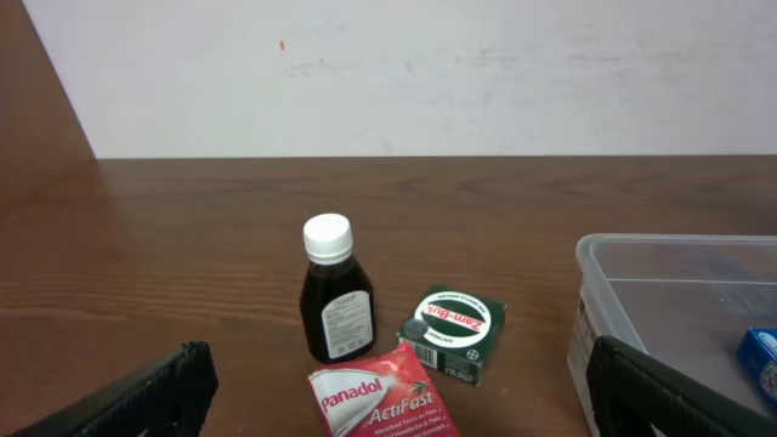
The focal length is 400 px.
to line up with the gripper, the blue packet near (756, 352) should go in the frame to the left.
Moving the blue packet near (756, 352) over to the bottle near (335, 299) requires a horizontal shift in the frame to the left.
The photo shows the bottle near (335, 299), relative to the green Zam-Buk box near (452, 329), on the left.
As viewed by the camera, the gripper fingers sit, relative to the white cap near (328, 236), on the right.
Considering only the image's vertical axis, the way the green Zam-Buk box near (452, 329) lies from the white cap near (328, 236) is down.
